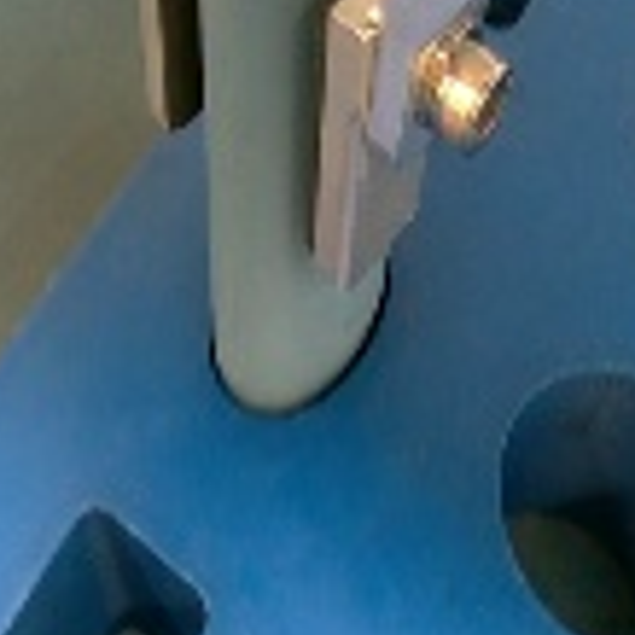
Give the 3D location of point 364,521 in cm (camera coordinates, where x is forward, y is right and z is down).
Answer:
(16.5, 0.8, 2.8)

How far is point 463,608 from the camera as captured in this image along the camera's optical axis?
0.522 ft

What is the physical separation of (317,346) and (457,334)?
0.031m

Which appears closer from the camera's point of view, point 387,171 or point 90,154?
point 387,171

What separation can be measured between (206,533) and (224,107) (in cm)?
6.0

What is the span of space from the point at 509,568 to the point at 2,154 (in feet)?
0.579

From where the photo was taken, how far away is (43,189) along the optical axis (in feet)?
0.847

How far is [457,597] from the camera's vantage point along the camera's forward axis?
0.160 meters

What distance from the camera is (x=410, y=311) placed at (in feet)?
0.606

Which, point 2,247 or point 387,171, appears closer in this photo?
point 387,171

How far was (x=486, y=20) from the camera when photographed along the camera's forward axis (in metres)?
0.247

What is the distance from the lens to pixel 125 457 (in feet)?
0.553

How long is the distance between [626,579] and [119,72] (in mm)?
179

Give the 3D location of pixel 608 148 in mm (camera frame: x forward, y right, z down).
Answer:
(204, 63, -27)

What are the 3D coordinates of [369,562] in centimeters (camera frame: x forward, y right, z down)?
(16.2, 0.9, 3.2)

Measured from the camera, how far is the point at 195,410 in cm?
17.3

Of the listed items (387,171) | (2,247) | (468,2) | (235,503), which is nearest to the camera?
(468,2)

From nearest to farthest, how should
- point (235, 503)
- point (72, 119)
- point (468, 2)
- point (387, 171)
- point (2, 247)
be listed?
1. point (468, 2)
2. point (387, 171)
3. point (235, 503)
4. point (2, 247)
5. point (72, 119)

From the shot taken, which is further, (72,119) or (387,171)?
(72,119)

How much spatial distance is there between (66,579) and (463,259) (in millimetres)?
93

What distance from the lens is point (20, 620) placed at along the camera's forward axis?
0.157 metres

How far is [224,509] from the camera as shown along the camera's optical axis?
0.165 metres
